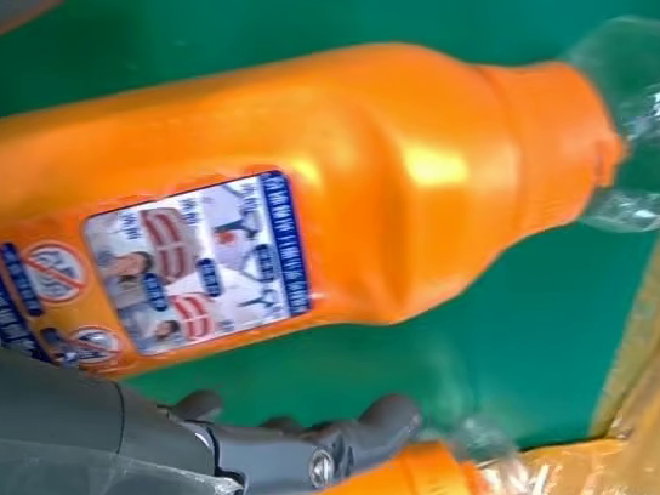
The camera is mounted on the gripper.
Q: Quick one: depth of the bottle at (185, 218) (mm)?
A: 151 mm or so.
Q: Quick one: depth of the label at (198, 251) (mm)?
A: 158 mm or so.
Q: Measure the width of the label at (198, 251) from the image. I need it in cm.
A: The label at (198, 251): about 6.1 cm.
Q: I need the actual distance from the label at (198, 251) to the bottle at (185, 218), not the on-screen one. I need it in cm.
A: My estimate is 1.1 cm.
